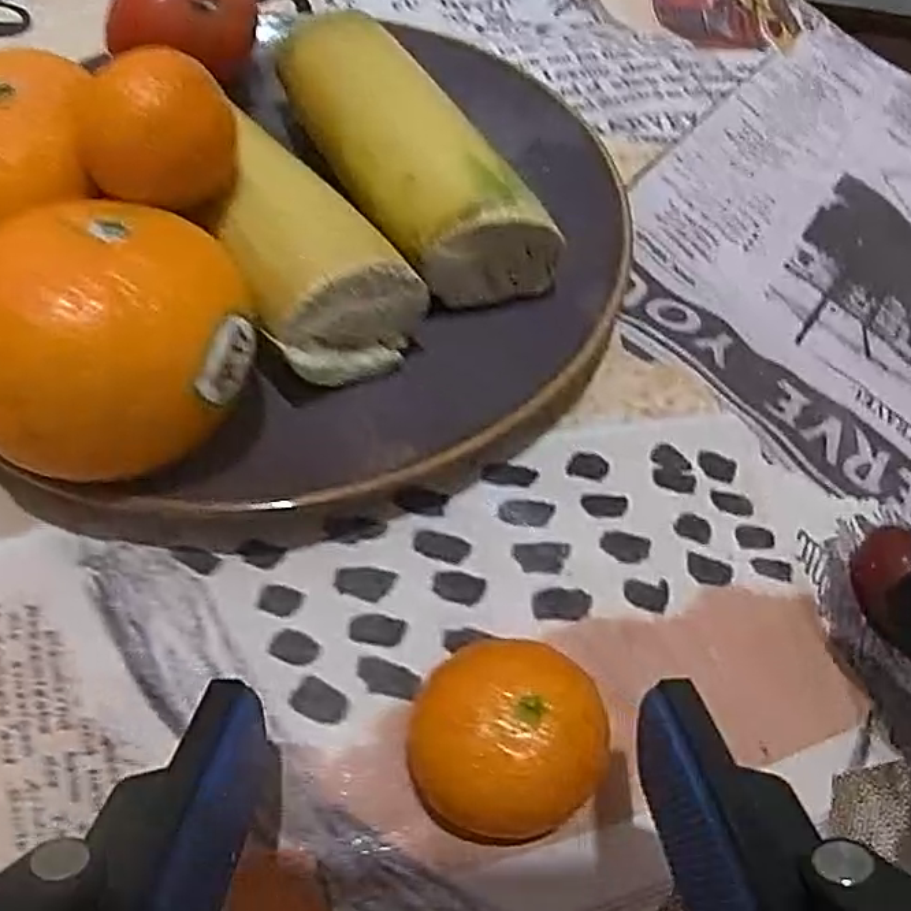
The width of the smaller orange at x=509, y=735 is 0.033 meters.
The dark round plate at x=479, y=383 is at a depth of 0.183 meters.
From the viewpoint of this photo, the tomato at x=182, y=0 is 0.204 meters away.
